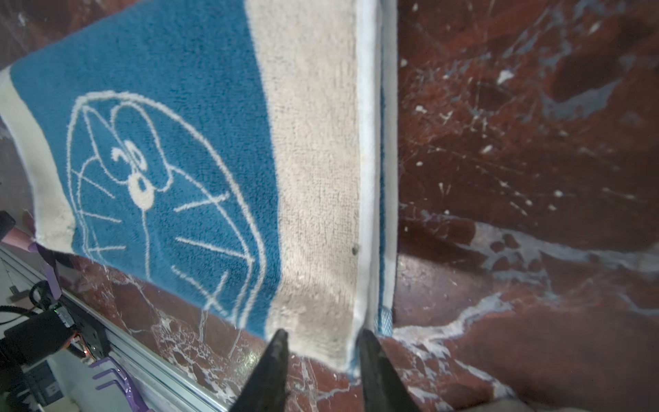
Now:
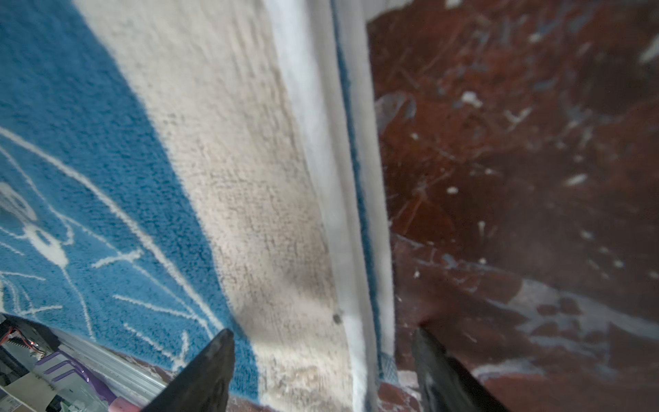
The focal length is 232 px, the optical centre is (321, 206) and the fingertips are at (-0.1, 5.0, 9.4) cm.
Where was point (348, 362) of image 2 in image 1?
[352, 300]
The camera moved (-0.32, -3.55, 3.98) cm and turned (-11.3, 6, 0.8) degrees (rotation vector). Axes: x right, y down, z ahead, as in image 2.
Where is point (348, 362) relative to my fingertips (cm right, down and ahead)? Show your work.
Same point in image 1: (352, 300)
Lens distortion: small
Corrected for the turn = (352, 300) rotated by (11.3, -6, -0.8) degrees = (327, 249)
Shift in y = 249 - 362 = -113 px
Pixels from centre = 249 - 206 = 43 px
Depth = (focal length * move down - pixels from centre * move ahead) / shift = (232 * (-3.55) - 43 * 3.98) / (-113) = (-823.6 - 171.14) / (-113) = -994.74 / (-113) = 8.8 cm
Right of the camera ~ 1.0 cm
Down from the camera ~ 5.5 cm
From the fingertips = (right, down, depth) - fingertips = (1.0, 5.5, 8.8) - (-0.1, 5.0, 9.4) = (1.1, 0.5, -0.6) cm
If I closed now, would that point be between the fingertips? yes
